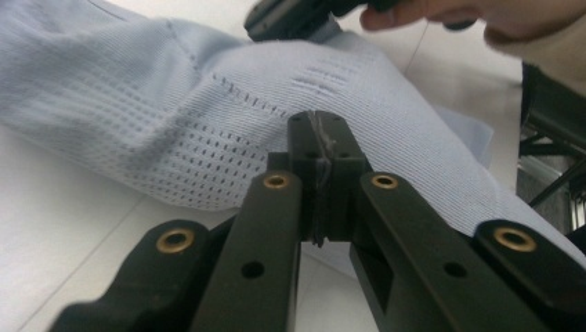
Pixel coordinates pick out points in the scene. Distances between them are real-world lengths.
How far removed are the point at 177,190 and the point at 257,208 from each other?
7.9cm

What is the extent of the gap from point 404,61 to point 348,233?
0.696 feet

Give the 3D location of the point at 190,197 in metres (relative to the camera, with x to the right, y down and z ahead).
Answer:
(-0.047, 0.014, 0.136)

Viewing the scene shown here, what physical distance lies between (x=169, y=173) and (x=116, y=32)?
7.4cm

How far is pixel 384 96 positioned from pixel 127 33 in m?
0.13

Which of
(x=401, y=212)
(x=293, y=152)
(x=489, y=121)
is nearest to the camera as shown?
(x=401, y=212)

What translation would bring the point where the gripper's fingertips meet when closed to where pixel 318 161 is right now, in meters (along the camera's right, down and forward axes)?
(0.003, 0.003, -0.020)

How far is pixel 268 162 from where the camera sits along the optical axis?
9.7 cm

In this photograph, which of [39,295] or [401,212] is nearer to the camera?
[401,212]

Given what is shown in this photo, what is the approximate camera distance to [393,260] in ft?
0.20

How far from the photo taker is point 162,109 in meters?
0.14

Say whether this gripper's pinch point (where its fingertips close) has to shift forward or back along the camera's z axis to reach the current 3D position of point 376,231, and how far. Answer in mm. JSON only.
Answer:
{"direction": "back", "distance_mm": 38}

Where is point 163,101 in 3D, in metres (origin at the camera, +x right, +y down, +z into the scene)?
(-0.062, -0.031, 0.143)

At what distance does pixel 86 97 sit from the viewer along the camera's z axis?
137 mm

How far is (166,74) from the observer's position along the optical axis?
5.86 inches

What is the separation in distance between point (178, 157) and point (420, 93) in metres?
0.20

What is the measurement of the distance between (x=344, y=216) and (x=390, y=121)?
0.177 ft

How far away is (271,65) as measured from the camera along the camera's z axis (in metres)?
0.14

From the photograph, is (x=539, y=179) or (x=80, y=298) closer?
(x=80, y=298)

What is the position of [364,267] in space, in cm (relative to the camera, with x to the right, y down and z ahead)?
(1.9, 2.8, 8.2)

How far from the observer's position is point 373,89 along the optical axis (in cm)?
13.7

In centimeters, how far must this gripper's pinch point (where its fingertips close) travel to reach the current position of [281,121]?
2.5

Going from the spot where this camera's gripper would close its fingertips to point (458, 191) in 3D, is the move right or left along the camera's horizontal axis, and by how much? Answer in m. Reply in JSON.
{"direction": "right", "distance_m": 0.063}

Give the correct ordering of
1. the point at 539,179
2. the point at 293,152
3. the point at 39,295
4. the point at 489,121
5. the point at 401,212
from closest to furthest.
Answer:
the point at 401,212, the point at 293,152, the point at 39,295, the point at 489,121, the point at 539,179

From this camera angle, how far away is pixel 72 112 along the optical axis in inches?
5.23

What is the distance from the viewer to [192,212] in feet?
0.49
